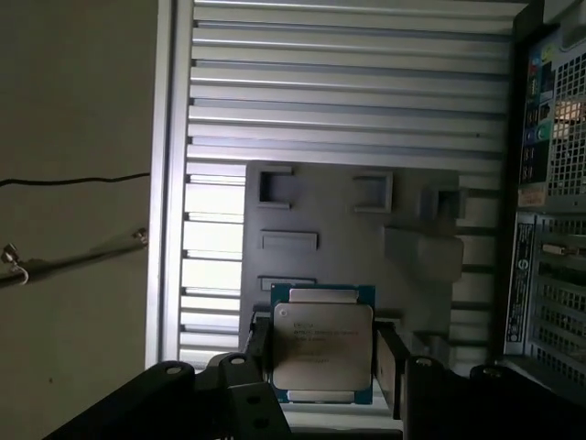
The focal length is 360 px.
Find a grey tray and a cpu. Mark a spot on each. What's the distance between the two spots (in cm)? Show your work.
Grey tray: at (411, 210), depth ≈ 36.9 cm
Cpu: at (322, 344), depth ≈ 15.5 cm
Gap in the image plane ≈ 12.6 cm
Depth gap = 36.9 - 15.5 = 21.4 cm
Distance = √(gap in the image plane² + depth gap²) = √(12.6² + 21.4²) = 24.8 cm
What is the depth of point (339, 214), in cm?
37.0
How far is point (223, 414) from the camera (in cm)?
10.4
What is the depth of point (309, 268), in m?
0.372
